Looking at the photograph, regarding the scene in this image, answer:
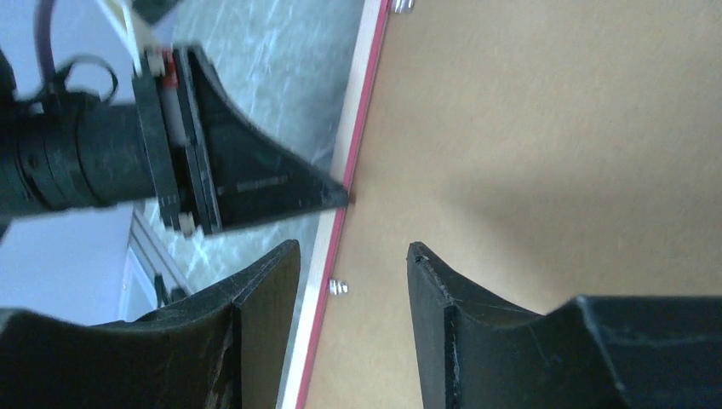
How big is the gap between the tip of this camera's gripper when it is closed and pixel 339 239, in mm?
102

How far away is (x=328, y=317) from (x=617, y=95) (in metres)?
0.209

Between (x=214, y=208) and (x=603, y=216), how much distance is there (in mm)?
182

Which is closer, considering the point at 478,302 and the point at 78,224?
the point at 478,302

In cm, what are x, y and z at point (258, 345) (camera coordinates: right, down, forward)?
(-2.8, 3.6, 9.3)

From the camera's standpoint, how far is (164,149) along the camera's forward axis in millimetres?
182

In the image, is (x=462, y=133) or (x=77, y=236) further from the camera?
(x=77, y=236)

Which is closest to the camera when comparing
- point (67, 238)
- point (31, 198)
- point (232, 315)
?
point (232, 315)

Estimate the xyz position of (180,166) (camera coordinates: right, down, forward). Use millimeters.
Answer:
(-97, -19, 191)

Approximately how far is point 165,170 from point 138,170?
0.020m

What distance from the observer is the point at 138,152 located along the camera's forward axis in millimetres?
188

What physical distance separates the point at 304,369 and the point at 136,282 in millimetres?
428

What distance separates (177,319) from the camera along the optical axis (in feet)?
0.231

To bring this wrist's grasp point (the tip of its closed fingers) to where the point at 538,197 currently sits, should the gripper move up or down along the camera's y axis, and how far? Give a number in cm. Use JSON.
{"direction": "up", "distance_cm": 2.1}

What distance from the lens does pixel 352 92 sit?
9.41 inches

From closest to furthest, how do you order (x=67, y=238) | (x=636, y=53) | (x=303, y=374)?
(x=636, y=53) < (x=303, y=374) < (x=67, y=238)

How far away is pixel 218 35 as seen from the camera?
397mm

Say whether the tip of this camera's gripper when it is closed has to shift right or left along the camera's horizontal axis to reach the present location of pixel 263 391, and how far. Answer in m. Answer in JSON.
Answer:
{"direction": "left", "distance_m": 0.022}

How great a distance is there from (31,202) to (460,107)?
223 millimetres

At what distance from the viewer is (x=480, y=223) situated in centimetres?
18.3

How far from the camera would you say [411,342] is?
0.687 feet

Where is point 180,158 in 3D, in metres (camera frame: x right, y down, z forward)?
(-0.097, -0.023, 0.192)

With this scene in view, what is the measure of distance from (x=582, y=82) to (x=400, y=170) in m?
0.100

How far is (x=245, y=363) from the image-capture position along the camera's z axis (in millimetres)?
84

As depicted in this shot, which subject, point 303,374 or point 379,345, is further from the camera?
point 303,374

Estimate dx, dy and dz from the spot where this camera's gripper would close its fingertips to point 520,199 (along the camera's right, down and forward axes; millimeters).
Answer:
(76, -20, 21)

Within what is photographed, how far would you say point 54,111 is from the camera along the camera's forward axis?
0.604 feet
